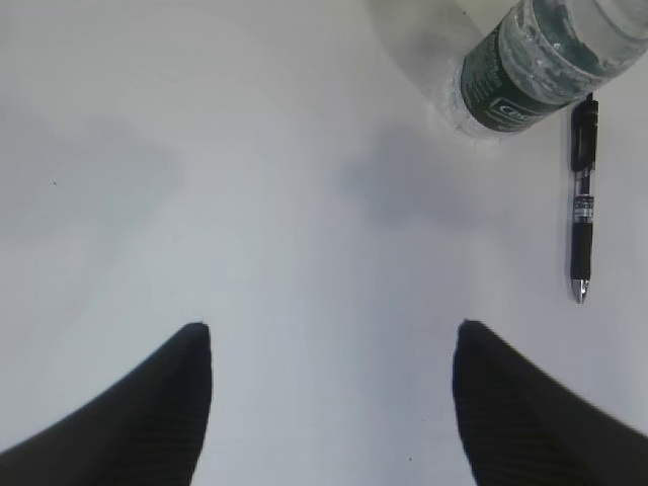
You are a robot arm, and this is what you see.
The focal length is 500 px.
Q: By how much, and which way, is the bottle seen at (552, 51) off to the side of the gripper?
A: right: 10.2 centimeters
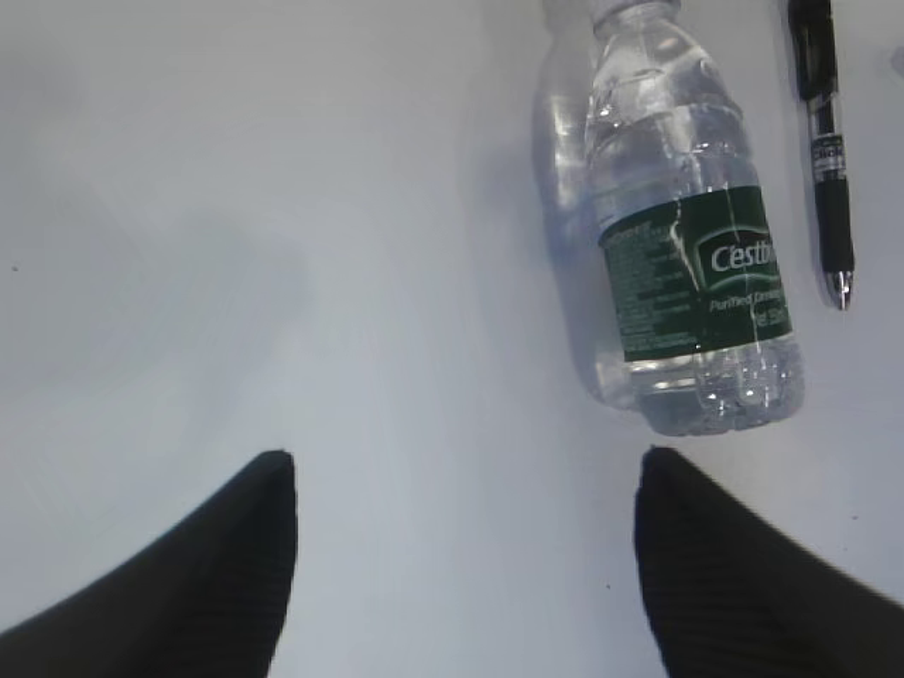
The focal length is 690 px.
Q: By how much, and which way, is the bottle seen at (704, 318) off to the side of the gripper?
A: right: 8.3 centimeters
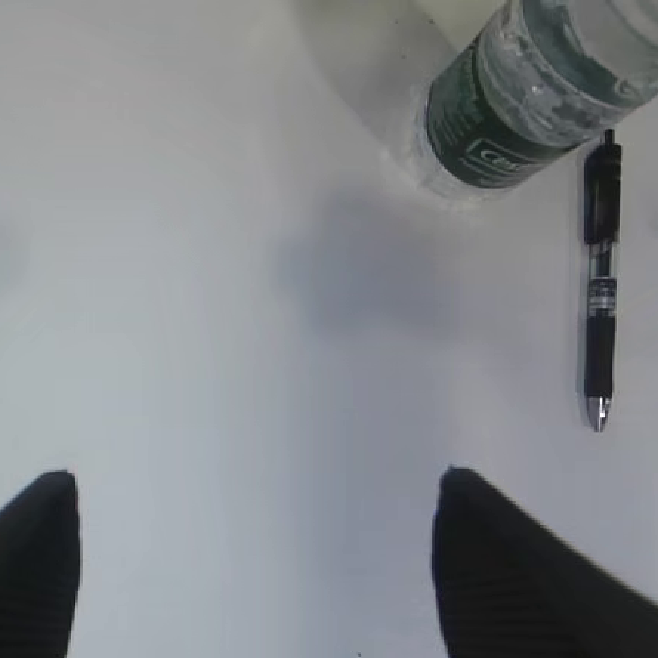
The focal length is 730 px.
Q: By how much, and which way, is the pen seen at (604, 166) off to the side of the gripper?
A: right: 17.0 centimeters
